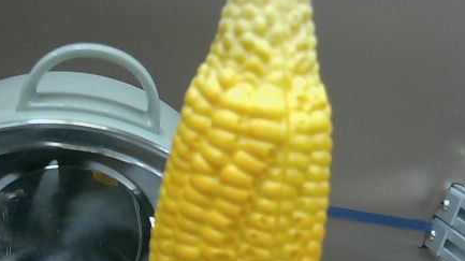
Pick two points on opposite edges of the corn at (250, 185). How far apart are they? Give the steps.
Real size ≈ 4.0 cm
Opposite edges: (166, 169), (326, 200)
Size in the image = sqrt((326 - 166)^2 + (200 - 169)^2) = 163 px
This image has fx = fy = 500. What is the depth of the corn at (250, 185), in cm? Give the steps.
Distance from the camera = focal length * real size / size in the image = 500 * 4.0 / 163 = 12.3 cm
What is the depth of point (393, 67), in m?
0.399
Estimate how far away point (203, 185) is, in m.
0.116
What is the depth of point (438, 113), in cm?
41.8
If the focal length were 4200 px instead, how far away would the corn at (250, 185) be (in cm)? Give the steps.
Distance from the camera = focal length * real size / size in the image = 4200 * 4.0 / 163 = 103.1 cm
